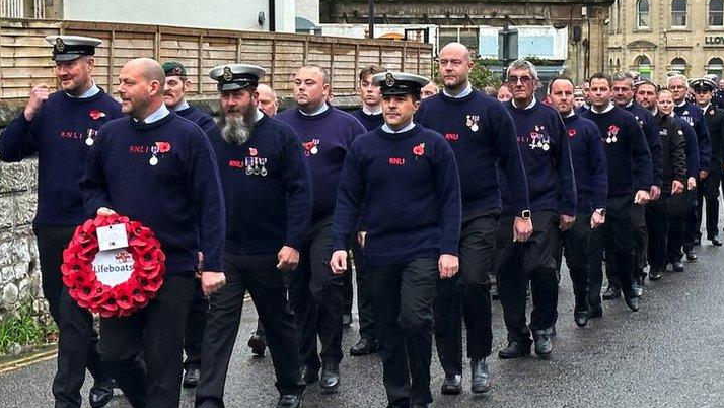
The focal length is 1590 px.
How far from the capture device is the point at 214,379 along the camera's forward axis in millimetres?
8724

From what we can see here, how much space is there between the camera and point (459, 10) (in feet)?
214

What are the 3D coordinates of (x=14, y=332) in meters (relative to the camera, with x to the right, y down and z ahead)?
(-2.61, 0.97, 12.02)

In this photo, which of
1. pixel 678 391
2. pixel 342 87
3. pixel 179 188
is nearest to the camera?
pixel 179 188

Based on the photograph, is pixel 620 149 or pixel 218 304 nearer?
pixel 218 304

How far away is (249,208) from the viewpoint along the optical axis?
9166mm

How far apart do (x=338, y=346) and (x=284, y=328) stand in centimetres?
93

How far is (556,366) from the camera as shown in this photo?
11.0 m

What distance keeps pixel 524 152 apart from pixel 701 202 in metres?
8.35

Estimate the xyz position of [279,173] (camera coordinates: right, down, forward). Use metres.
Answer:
(-0.48, -0.18, 9.19)

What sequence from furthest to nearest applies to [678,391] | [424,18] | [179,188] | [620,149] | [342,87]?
[424,18]
[342,87]
[620,149]
[678,391]
[179,188]

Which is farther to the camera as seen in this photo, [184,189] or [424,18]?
[424,18]

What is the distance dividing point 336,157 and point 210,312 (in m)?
2.07

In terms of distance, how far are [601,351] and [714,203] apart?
8.49m

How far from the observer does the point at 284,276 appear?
9.69 m

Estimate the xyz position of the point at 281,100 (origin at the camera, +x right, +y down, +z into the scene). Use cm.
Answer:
(-104, -132, 2052)

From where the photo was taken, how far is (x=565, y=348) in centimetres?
1177

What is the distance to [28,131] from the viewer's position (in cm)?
925

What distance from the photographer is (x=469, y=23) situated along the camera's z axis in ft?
213

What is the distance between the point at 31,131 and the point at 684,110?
392 inches

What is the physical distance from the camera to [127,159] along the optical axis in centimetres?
797

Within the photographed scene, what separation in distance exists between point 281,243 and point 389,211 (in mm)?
733

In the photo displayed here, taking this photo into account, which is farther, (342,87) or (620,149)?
(342,87)
